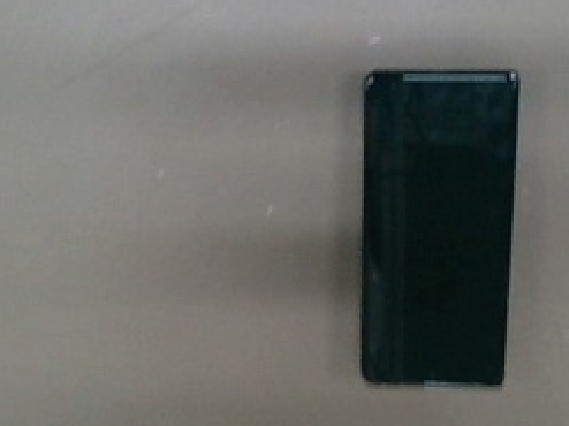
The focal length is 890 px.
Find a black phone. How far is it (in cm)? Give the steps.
Pixel: (436, 127)
Edge pixels: (436, 384), (441, 73)
Size in the image = √((441 − 436)² + (384 − 73)²) = 311 px
Real size ≈ 15.5 cm
Distance from the camera = focal length × real size ÷ size in the image = 890 × 15.5 ÷ 311 = 44.4 cm
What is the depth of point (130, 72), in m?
0.42
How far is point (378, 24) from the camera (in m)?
0.41
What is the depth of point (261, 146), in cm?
42.6
